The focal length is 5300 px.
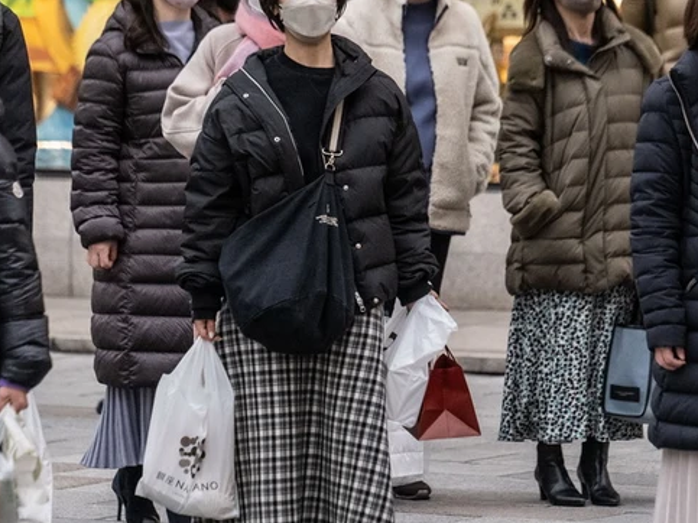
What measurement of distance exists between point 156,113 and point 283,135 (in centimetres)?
325

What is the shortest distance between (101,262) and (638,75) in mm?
2272

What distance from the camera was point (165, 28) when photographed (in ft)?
58.9

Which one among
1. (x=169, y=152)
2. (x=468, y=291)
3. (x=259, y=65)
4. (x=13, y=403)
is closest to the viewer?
(x=13, y=403)

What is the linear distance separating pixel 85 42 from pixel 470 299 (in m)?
3.32

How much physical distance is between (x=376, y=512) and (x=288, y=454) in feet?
0.97

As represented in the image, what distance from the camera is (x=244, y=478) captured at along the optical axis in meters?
14.6

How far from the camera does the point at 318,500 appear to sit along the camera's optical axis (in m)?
14.7

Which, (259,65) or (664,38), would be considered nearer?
(259,65)

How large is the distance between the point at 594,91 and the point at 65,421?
5517mm

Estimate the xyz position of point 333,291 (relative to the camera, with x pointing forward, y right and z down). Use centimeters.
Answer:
(1424, -4, 8)

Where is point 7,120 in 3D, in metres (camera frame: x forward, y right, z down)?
(14.90, -0.96, -0.40)

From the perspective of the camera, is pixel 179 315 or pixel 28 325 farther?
pixel 179 315

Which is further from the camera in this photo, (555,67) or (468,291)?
(468,291)

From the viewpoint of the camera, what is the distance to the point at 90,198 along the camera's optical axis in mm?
17736

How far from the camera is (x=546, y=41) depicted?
18.9 metres

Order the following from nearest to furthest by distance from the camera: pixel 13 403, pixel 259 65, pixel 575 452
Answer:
pixel 13 403, pixel 259 65, pixel 575 452

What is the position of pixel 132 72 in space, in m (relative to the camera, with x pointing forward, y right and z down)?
(17.74, -0.73, -0.63)

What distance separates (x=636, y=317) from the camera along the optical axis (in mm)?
14182

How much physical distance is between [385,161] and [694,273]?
1566mm

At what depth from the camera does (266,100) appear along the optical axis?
14.6m

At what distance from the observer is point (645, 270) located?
43.9 ft

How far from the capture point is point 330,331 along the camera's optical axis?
46.9 feet
